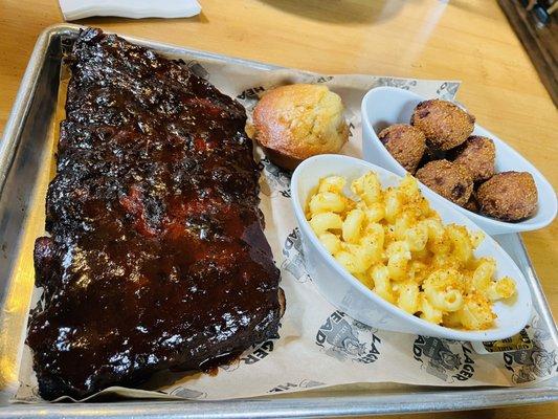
Question: Which of these two is further from the camera: the fried hush puppy crust @ column 442, row 124, the rib meat @ column 147, row 227?
Answer: fried hush puppy crust

Question: Any idea how far the rib meat @ column 147, row 227 is from the cornbread muffin @ column 299, row 124, in m? Leave out the unit.
Answer: 0.162

Question: Relative to the camera, is the cornbread muffin @ column 299, row 124 farther off than the white oval bowl @ column 369, row 299?
Answer: yes

Question: Judging by depth only, is the spot at pixel column 59, row 356 nearer to the viewer than the spot at pixel column 488, row 86?
Answer: yes

Question: What distance separates the white oval bowl @ column 369, row 299 from the fried hush puppy crust @ column 442, row 124, in m? Leave out the unit.
Answer: 0.173

